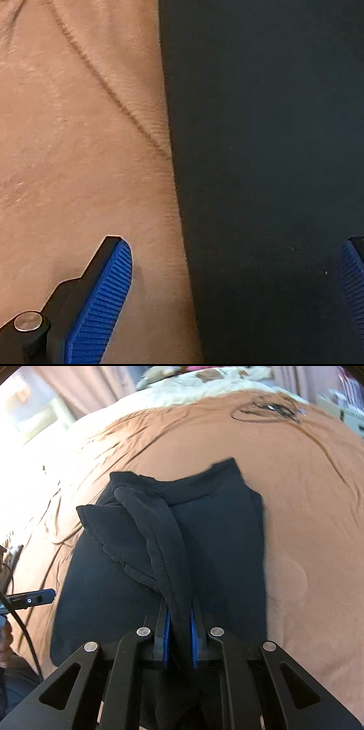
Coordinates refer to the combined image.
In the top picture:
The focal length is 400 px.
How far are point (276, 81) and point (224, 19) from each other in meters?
0.03

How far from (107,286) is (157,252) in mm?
60

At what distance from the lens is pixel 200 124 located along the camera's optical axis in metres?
0.14

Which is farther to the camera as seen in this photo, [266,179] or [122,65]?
[122,65]

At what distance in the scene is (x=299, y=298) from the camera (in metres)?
0.13

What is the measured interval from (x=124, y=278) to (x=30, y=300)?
47 mm

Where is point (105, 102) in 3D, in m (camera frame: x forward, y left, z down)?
(0.165, 0.034, -0.033)

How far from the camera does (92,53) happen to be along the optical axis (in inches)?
6.48

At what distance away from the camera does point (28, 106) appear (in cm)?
15.1

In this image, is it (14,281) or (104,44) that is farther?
(104,44)

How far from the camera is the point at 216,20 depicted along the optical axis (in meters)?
0.14

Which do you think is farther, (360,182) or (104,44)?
(104,44)

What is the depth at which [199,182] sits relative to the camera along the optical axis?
138 millimetres

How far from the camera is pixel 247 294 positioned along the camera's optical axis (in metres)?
0.13

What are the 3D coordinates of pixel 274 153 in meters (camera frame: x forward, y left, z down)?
(0.137, -0.033, -0.010)

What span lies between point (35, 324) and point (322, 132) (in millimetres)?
117

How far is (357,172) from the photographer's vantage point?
0.14 m
